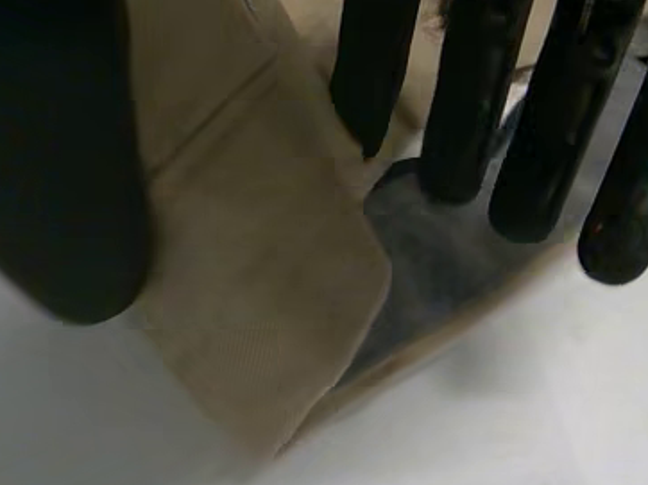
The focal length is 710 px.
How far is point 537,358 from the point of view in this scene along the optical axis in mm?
323

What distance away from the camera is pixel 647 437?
0.32 m

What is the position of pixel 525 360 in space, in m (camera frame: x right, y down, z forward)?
(0.094, 0.055, 0.319)

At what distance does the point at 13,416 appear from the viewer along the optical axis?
9.09 inches

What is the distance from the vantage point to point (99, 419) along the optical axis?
9.41 inches

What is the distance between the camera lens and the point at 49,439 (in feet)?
0.76

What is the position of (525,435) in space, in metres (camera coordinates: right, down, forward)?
(0.088, 0.084, 0.297)

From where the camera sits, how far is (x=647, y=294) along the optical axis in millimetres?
379

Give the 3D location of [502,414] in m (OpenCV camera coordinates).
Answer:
(0.078, 0.075, 0.298)

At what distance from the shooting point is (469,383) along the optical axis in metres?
0.30

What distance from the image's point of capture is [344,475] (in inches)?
10.17

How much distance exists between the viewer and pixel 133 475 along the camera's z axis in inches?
9.23
